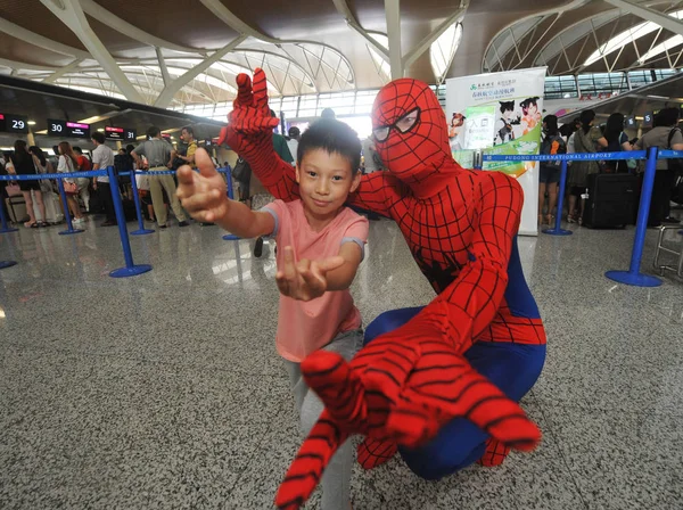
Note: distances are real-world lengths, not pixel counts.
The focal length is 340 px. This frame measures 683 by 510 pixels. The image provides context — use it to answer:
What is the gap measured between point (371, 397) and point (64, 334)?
266cm

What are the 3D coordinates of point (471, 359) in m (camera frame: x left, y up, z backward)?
(-0.37, -0.30, -0.98)

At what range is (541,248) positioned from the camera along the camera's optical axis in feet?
14.3

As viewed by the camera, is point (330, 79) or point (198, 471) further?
point (330, 79)

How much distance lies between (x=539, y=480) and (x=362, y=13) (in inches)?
775

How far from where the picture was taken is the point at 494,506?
3.43 ft

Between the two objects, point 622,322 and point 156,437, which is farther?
point 622,322

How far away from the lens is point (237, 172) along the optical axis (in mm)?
4727

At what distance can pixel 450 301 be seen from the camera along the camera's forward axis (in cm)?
72

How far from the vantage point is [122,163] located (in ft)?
23.5

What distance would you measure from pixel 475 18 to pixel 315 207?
73.3ft

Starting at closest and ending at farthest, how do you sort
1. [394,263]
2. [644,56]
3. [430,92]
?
[430,92] < [394,263] < [644,56]

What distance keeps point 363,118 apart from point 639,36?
19526 millimetres

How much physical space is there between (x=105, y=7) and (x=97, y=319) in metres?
18.0

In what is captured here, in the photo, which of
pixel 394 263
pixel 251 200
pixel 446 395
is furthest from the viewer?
pixel 251 200

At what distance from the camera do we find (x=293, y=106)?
105ft

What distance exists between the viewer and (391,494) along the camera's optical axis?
1099 mm

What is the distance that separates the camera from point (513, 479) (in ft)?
3.73

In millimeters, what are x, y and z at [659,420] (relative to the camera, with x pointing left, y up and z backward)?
(-1275, -664, -1373)

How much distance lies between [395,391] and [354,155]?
0.74 metres

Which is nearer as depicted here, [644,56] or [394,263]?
[394,263]

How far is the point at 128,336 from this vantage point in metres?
2.26

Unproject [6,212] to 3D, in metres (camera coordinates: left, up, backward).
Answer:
(8.51, 1.08, -8.70)
